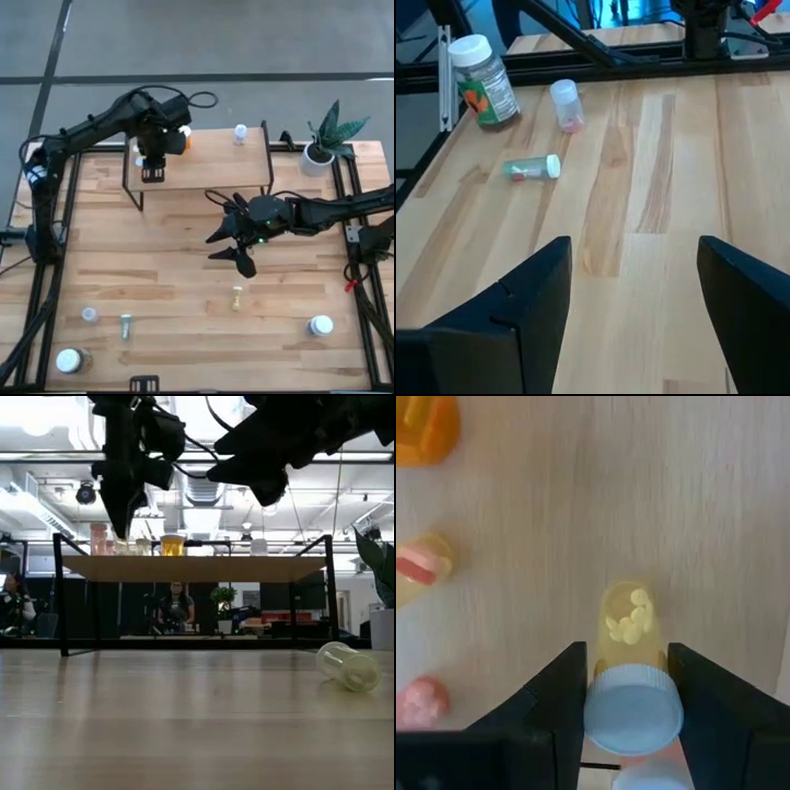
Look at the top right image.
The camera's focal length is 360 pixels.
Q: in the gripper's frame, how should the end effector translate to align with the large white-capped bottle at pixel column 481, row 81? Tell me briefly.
Just 16.9 centimetres to the left and 3.1 centimetres up.
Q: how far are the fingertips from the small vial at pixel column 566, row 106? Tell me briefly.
Approximately 35.9 centimetres.
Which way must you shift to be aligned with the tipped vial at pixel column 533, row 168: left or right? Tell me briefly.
Confirmed: left.
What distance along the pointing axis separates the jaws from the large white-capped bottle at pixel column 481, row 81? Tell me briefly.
The large white-capped bottle at pixel column 481, row 81: 36.3 centimetres.
